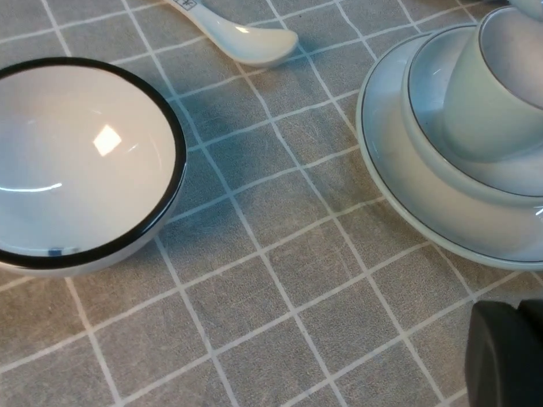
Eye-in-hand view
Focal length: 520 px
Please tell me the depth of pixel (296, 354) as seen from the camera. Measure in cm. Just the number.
27.0
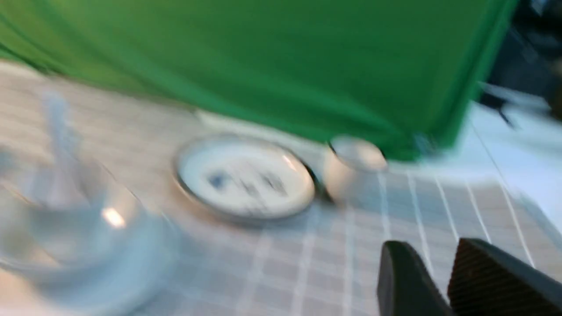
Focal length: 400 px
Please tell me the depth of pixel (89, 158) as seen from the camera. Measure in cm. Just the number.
49.5
